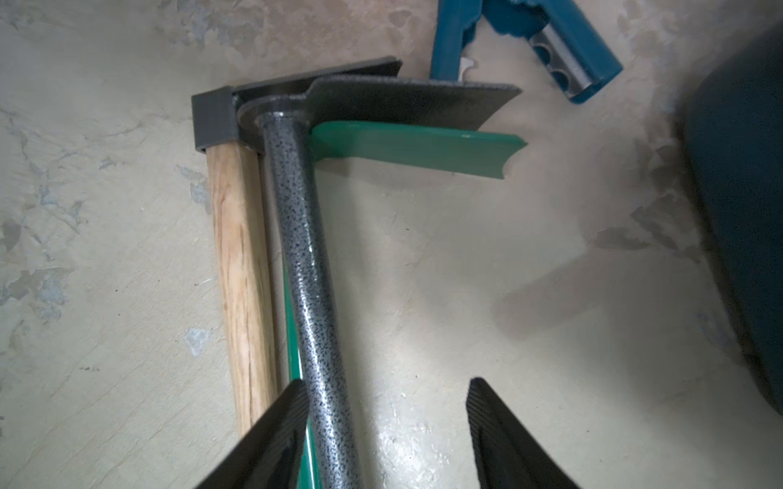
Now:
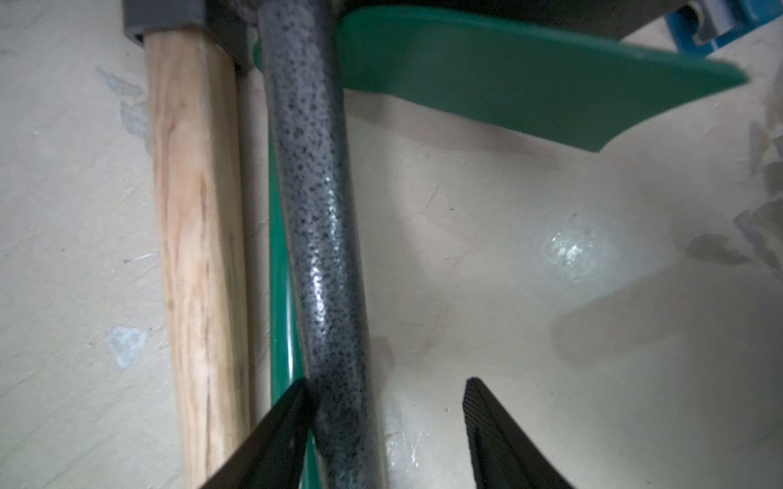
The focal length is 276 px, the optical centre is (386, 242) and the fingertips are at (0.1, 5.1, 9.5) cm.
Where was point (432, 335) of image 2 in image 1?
[401, 321]
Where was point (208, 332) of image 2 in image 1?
[248, 322]
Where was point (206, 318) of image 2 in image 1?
[247, 313]
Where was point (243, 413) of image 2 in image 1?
[272, 377]
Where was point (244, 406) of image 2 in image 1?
[272, 372]
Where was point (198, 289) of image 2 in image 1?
[241, 295]
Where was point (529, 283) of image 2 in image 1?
[471, 277]
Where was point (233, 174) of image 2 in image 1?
[259, 221]
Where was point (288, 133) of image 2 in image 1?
[281, 199]
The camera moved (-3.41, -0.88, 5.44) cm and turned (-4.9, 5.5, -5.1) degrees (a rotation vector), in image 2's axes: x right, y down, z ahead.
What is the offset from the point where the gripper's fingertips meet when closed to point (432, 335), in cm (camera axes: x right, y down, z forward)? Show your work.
Same point in image 1: (401, 321)
Lens distortion: small
With the camera's turn undone = (401, 321) rotated by (4.9, -5.5, 5.1) degrees = (369, 296)
Shift in x = 369 - 432 = -63 px
Pixels from centre = 369 - 386 = -17 px
Depth = (focal length * move right - pixels from centre * move ahead) / shift = (276 * (-3.41) - (-17) * 5.44) / (-63) = (-941.16 - (-92.48)) / (-63) = -848.68 / (-63) = 13.5 cm
Right of the camera: about 2.2 cm
Down from the camera: about 4.3 cm
Offset = (right, down, depth) - fingertips = (2.2, 4.3, 13.5) - (0.1, 5.1, 9.5) = (2.1, -0.8, 4.0) cm
Between the fingers? no
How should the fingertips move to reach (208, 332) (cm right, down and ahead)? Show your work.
Same point in image 1: (248, 322)
Lens distortion: small
With the camera's turn undone = (248, 322) rotated by (4.9, -5.5, 5.1) degrees = (210, 287)
Shift in y = 287 - 332 = -45 px
Pixels from centre = 287 - 242 = 45 px
Depth = (focal length * move down - pixels from centre * move ahead) / shift = (276 * (-0.88) - 45 * 5.44) / (-45) = (-242.88 - 244.8) / (-45) = -487.68 / (-45) = 10.8 cm
Right of the camera: about -7.0 cm
Down from the camera: about 3.3 cm
Offset = (right, down, depth) - fingertips = (-7.0, 3.3, 10.8) - (0.1, 5.1, 9.5) = (-7.1, -1.8, 1.3) cm
Between the fingers? no
